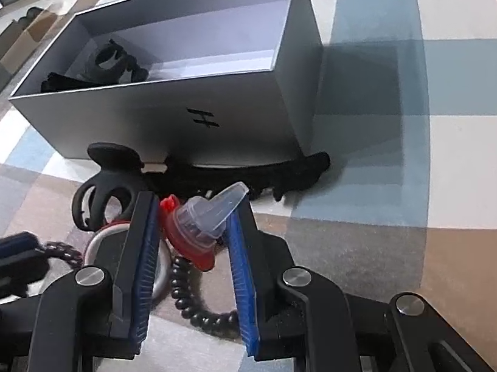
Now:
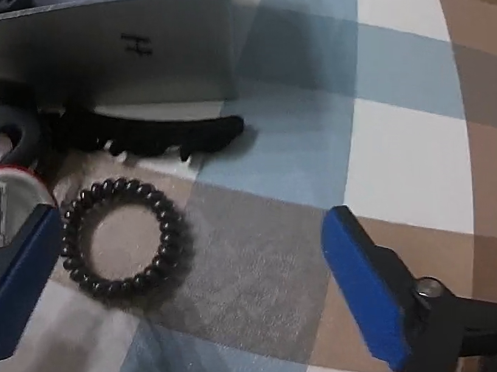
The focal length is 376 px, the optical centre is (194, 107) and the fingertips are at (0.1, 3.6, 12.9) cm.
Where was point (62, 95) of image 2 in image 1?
[163, 154]
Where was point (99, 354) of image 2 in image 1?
out of view
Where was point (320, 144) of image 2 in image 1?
[401, 166]
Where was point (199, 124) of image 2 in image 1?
[288, 165]
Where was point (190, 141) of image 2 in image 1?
[282, 182]
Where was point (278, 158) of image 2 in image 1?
[364, 186]
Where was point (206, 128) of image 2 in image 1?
[295, 168]
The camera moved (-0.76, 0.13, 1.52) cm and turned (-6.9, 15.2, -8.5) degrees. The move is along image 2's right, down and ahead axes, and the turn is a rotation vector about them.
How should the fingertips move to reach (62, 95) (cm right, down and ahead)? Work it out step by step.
Same point in image 1: (163, 154)
Lens distortion: small
With the camera's turn undone = (163, 154) rotated by (6.9, -15.2, 8.5) degrees = (55, 97)
Disparity in x = 55 - 62 = -7 px, too small to triangulate
Estimated depth ≈ 18.4 cm
Right of the camera ≈ -6.8 cm
Down from the camera ≈ -0.6 cm
From the fingertips = (right, down, depth) - fingertips = (-6.8, -0.6, 18.4) - (0.1, 3.6, 12.9) = (-6.9, -4.2, 5.5) cm
Between the fingers? no
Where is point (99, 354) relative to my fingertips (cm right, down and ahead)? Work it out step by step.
Same point in image 1: out of view, so can't triangulate
Estimated depth ≈ 11.4 cm
Right of the camera ≈ -3.5 cm
Down from the camera ≈ 9.2 cm
From the fingertips = (right, down, depth) - fingertips = (-3.5, 9.2, 11.4) - (0.1, 3.6, 12.9) = (-3.6, 5.6, -1.5) cm
Between the fingers? no
